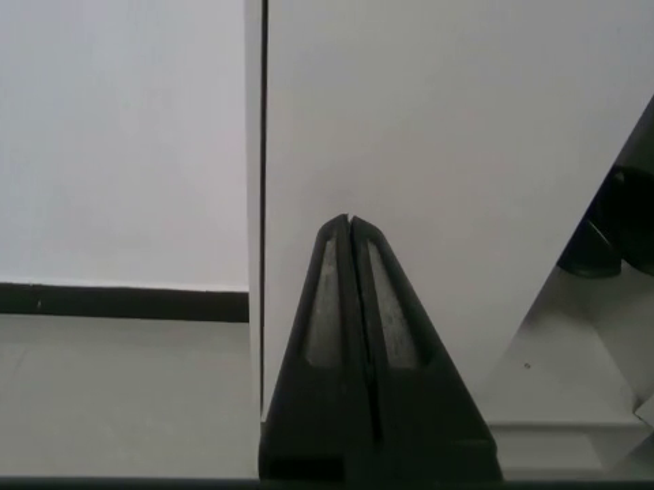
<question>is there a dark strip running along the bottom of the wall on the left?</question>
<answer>yes, there is</answer>
<question>In this image, which is closer: the spot at pixel (628, 223) or the spot at pixel (451, 162)? Tell me briefly.</question>
<answer>The spot at pixel (451, 162) is nearer.</answer>
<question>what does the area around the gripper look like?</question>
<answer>it's an indoor spot with a large white panel, a pale wall and a light grey floor.</answer>
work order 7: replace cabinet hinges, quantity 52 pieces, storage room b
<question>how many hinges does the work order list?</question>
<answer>the work order lists 52 pieces.</answer>
<question>What's the camera's distance to pixel (559, 332) in m? Tell me briefly.</question>
<answer>The camera is 0.396m from pixel (559, 332).</answer>
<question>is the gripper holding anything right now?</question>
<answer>no, its fingers are closed together with nothing visible between them.</answer>
